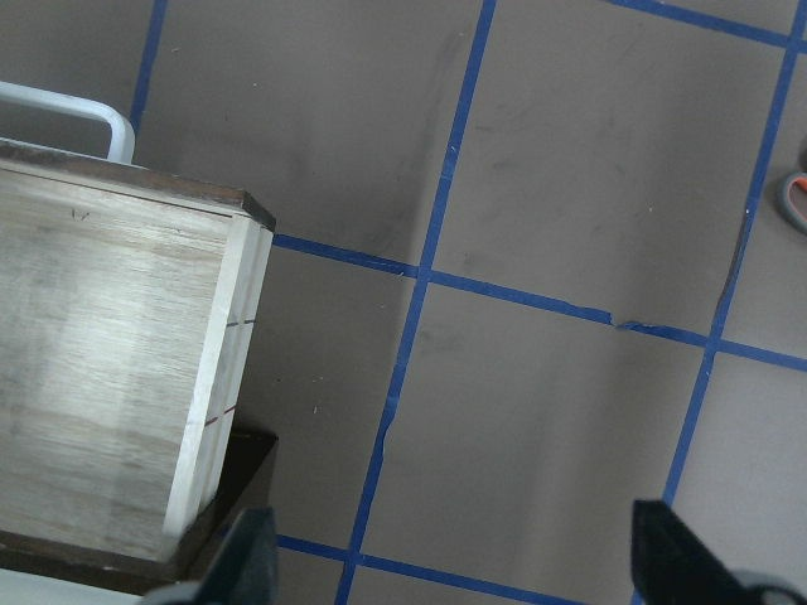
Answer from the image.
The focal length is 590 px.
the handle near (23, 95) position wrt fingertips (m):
0.22 left / 0.15 up / 0.16 forward
